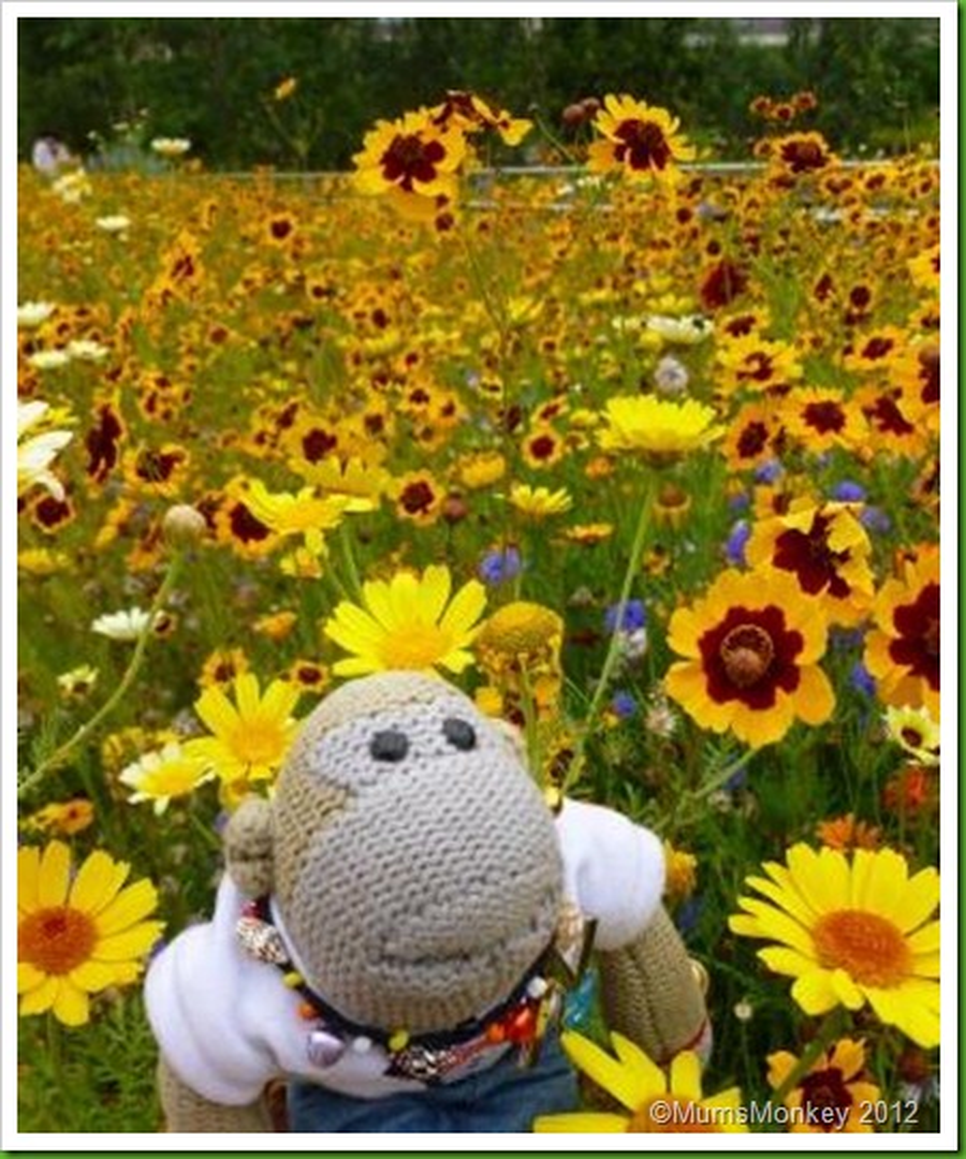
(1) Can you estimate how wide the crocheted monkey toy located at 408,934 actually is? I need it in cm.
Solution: 13.9
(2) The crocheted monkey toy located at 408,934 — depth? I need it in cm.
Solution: 57.5
